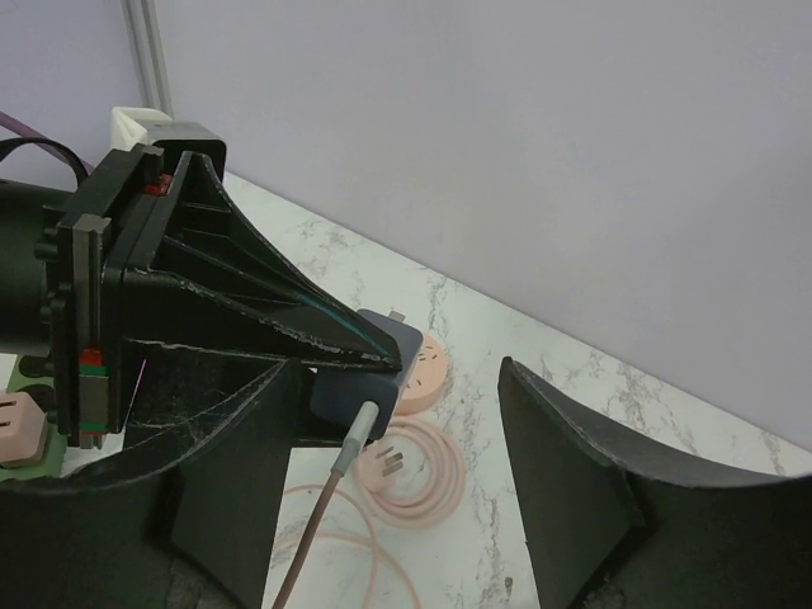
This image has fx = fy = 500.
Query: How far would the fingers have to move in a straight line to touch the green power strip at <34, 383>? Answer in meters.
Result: about 0.442m
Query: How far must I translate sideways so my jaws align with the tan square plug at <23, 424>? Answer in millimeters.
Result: left by 282mm
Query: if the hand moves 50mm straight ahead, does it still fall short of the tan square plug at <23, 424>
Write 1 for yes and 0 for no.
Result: 1
